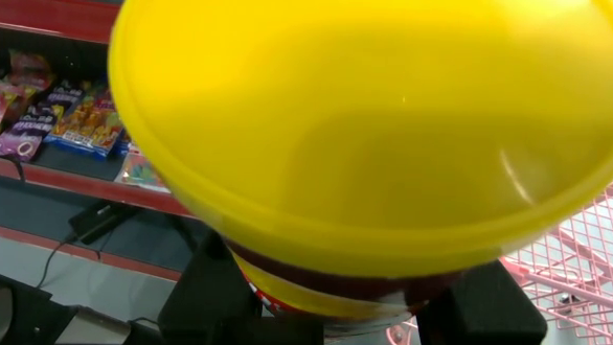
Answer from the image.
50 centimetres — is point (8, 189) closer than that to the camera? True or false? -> False
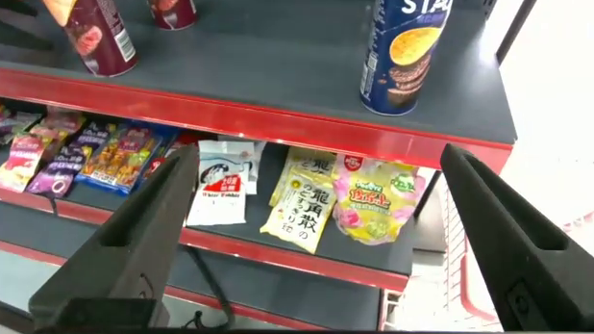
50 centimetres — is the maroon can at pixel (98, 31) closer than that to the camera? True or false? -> True
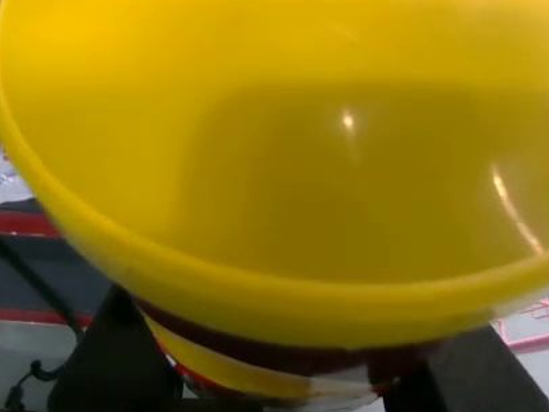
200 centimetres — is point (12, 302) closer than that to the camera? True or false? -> True
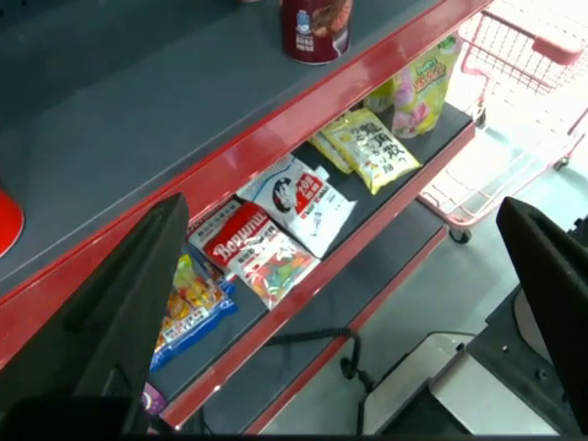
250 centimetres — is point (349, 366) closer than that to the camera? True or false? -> True
